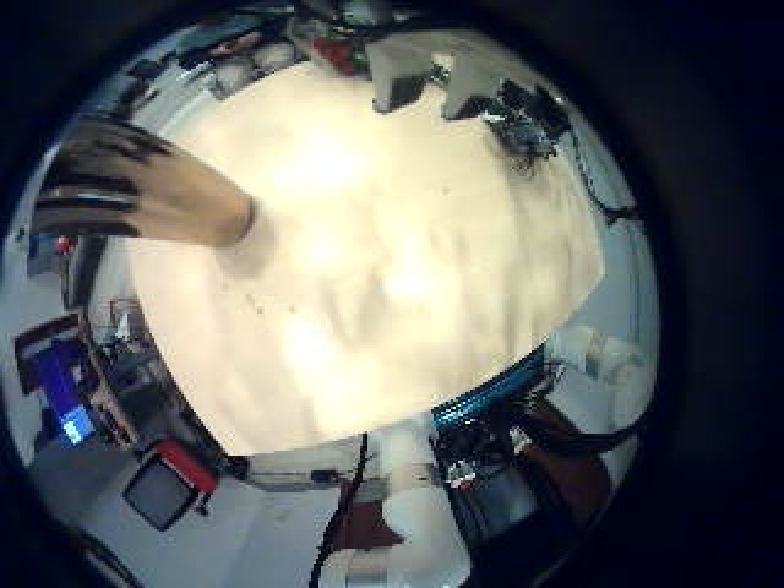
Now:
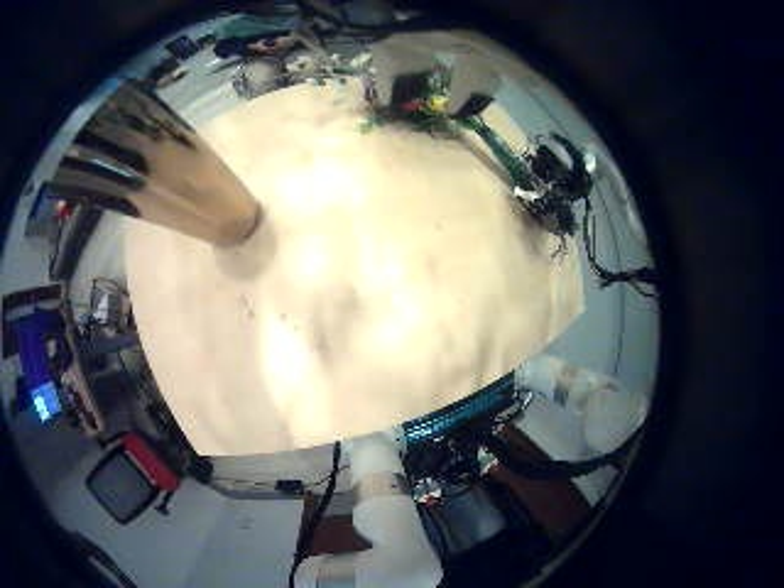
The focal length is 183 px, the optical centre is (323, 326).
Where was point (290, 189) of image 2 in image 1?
[281, 178]
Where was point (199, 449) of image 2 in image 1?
[229, 449]
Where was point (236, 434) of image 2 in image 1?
[263, 432]
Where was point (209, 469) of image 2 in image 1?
[245, 466]
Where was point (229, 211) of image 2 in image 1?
[222, 213]
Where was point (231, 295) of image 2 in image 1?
[238, 294]
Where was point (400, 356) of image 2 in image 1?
[423, 336]
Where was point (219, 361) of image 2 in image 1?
[237, 362]
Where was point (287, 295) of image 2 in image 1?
[295, 286]
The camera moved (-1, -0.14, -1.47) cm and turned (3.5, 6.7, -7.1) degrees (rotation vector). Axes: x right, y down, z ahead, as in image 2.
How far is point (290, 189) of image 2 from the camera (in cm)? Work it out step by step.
Match in image 1: (281, 178)
Lens distortion: too large to triangulate
Estimated depth ≈ 24.6 cm
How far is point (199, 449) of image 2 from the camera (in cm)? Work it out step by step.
Match in image 1: (229, 449)
Lens distortion: too large to triangulate
Estimated depth ≈ 33.9 cm
